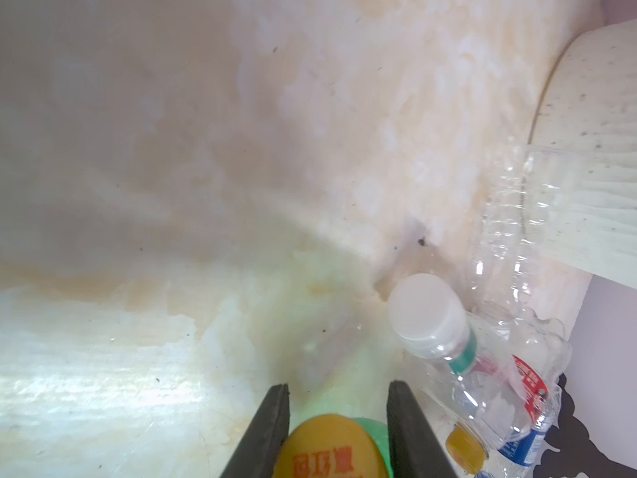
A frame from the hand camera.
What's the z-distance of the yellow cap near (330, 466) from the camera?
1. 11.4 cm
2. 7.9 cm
2

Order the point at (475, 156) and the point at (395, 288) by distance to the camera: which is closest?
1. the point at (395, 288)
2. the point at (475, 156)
1

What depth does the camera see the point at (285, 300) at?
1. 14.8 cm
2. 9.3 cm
1

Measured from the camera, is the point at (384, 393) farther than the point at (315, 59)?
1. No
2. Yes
2

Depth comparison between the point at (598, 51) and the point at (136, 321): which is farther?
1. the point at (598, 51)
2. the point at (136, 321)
1

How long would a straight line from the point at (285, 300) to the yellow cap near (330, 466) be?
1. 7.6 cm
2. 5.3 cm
1

